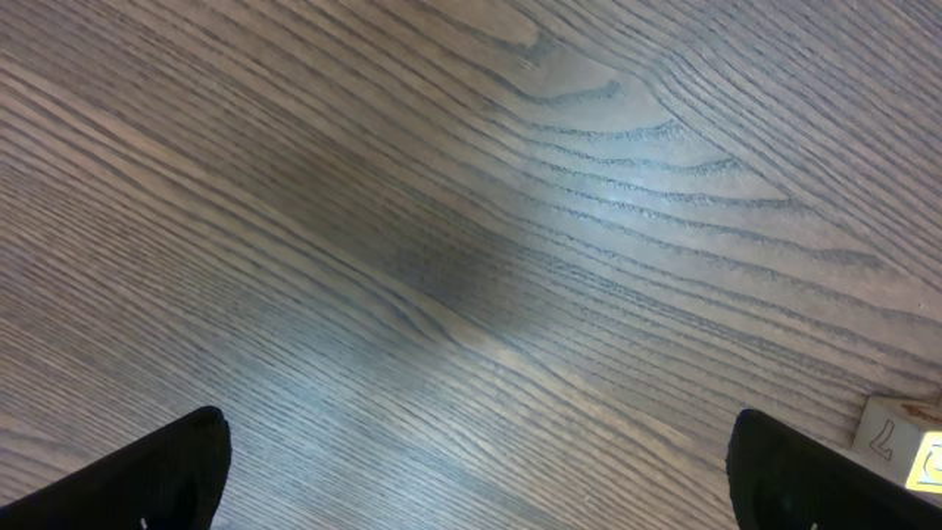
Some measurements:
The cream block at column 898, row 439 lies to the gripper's right.
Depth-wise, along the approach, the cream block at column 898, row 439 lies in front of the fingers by 8.7 centimetres.
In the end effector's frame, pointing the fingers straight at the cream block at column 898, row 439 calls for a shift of 19.2 centimetres to the right and 9.2 centimetres down.
